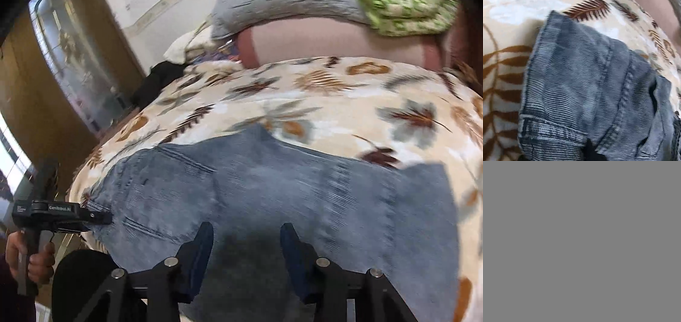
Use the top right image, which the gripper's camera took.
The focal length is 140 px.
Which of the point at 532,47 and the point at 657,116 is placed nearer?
the point at 532,47

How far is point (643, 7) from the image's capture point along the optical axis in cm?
57.9

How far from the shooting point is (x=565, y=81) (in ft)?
0.371

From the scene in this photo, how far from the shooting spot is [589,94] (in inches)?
4.89

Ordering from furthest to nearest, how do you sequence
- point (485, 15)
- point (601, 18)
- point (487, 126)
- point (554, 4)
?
point (601, 18)
point (554, 4)
point (485, 15)
point (487, 126)

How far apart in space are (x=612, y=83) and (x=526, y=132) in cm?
9.5

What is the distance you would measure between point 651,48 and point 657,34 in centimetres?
20.8

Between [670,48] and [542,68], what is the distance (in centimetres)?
70.3

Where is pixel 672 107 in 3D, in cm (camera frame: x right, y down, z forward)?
(28.4, 6.6, 35.6)

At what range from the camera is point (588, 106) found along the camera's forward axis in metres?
0.122

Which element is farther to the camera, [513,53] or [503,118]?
[513,53]

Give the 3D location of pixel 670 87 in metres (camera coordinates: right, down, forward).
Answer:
(0.209, 0.005, 0.279)

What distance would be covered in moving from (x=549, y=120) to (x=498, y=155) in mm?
59

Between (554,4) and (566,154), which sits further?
(554,4)

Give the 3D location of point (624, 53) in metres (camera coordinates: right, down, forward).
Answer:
(0.051, -0.034, 0.160)

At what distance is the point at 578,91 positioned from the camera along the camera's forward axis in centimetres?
11.8

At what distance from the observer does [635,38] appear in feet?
1.102

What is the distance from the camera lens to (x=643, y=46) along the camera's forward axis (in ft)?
1.156

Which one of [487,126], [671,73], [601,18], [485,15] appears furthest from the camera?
[671,73]

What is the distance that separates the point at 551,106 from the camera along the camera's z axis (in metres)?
0.100

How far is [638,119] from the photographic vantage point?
16.0 cm

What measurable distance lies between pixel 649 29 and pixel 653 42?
0.082 meters
